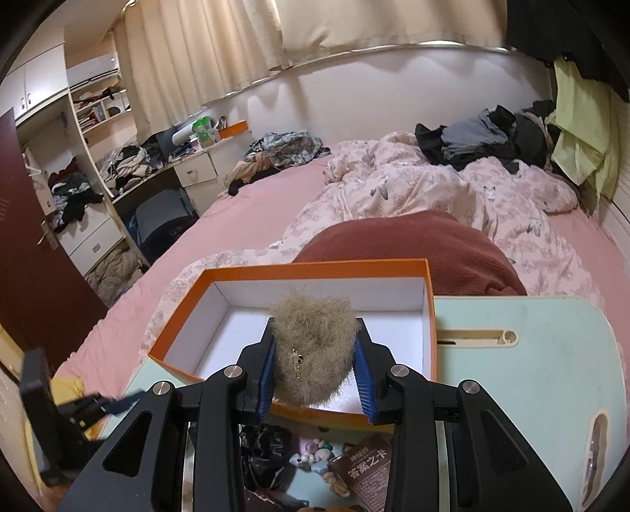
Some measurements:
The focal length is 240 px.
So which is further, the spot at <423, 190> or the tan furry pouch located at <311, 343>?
the spot at <423, 190>
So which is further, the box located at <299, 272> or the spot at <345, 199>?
the spot at <345, 199>
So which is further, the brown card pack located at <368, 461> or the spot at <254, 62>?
the spot at <254, 62>
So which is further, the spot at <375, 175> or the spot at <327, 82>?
the spot at <327, 82>
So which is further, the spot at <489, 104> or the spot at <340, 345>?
the spot at <489, 104>
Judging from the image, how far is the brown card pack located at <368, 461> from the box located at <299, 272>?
0.172 metres
